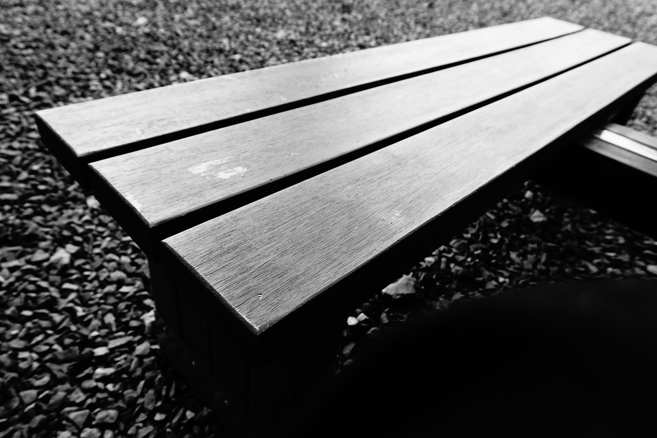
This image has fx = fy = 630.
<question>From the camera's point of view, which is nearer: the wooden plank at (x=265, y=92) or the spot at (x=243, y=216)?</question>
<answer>The spot at (x=243, y=216).</answer>
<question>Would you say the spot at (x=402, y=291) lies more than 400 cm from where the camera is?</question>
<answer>No.</answer>
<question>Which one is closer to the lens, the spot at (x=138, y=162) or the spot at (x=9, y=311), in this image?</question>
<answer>The spot at (x=138, y=162).</answer>
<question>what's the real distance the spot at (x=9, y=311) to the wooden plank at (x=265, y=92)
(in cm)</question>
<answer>73 cm.</answer>
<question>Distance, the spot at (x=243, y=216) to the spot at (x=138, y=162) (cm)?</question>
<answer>21 cm.</answer>
